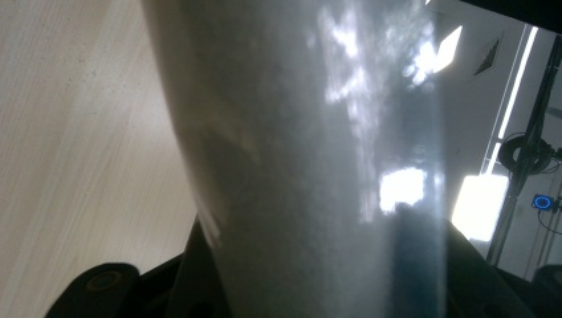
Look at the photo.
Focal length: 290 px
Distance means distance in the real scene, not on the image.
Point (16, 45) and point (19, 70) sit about 0.6 inches from each other.
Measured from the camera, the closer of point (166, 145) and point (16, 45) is point (16, 45).
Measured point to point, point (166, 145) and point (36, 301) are 8.6 inches apart.
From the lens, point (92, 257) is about 12.6 inches away.
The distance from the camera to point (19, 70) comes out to 6.7 inches.
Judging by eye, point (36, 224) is 8.8 inches from the camera.
